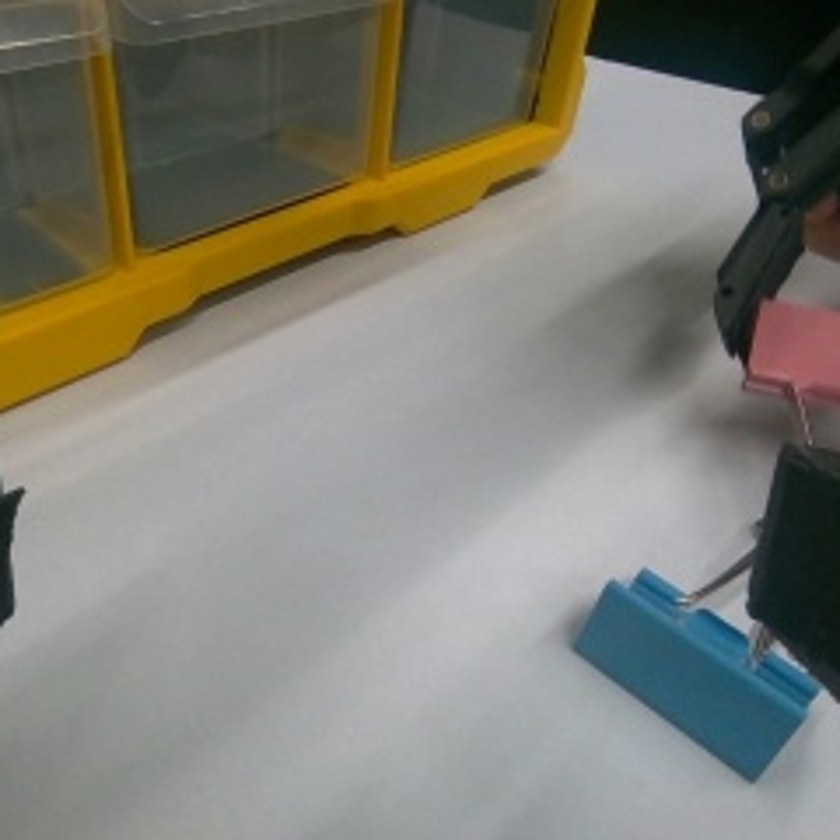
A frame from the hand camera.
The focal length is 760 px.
depth of the blue clip: 0.155 m.
the blue clip est. width: 0.023 m.
